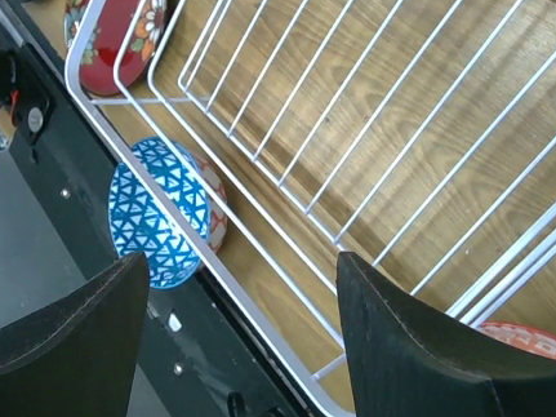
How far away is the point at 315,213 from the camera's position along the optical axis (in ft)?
1.234

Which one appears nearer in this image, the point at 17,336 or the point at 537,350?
the point at 17,336

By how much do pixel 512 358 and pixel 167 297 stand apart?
0.430 metres

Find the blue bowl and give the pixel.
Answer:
(156, 213)

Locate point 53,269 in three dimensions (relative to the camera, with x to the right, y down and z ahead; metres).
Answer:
(-0.263, 0.071, 0.584)

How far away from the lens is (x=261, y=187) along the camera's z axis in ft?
1.320

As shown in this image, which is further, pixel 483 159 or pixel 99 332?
pixel 483 159

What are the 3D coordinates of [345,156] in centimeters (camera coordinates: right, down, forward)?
(4.6, -3.6, 35.4)

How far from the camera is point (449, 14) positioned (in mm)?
308

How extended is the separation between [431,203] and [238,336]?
198 millimetres

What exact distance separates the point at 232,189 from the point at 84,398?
0.330m

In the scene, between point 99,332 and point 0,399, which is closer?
point 0,399

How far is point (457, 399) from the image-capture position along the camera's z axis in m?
0.057

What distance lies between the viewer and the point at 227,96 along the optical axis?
16.48 inches

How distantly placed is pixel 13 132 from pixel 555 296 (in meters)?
0.611

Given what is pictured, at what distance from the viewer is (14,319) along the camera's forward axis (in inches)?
25.43

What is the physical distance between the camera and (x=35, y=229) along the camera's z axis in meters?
0.606

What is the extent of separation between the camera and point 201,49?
43.2 centimetres
